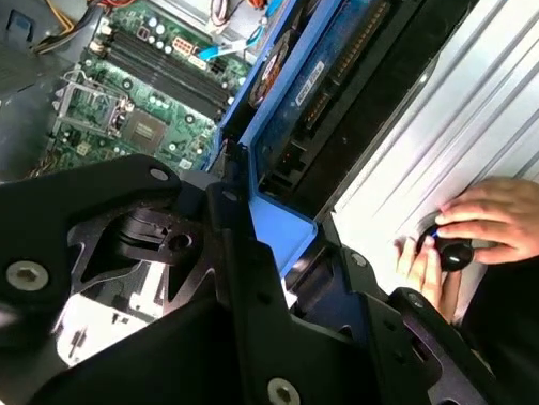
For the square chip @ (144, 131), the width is four centimetres.
